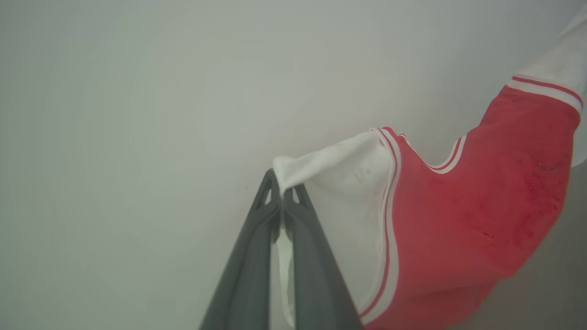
### What's the z-distance of the point at <159, 79> from the camera?
(1) 55.5 cm
(2) 6.1 cm
(3) 26.7 cm
(4) 12.8 cm
3

### Work out how far the point at <54, 28> is from the camera's viewpoint.
(1) 44.1 cm
(2) 10.2 cm
(3) 21.2 cm
3

### Determine the distance from the point at <159, 79> to the point at <54, 28>.
(1) 83.1 cm
(2) 10.7 cm
(3) 42.0 cm
(4) 21.2 cm
2

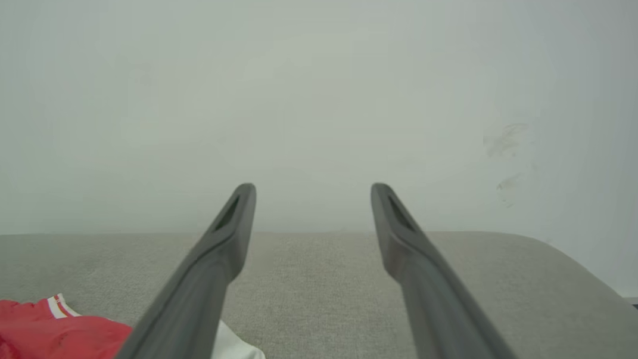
### What's the z-distance of the garment at <19, 352> from the camera?
(1) 10.4 cm
(2) 19.3 cm
(3) 35.7 cm
(4) 65.9 cm
2

### Work out how far the point at <629, 161> is from the camera's viewpoint.
(1) 123.5 cm
(2) 58.8 cm
2

### Determine the distance from the garment at <19, 352> to the point at <191, 303>.
(1) 25.1 cm
(2) 5.4 cm
(3) 2.5 cm
(4) 11.6 cm
1

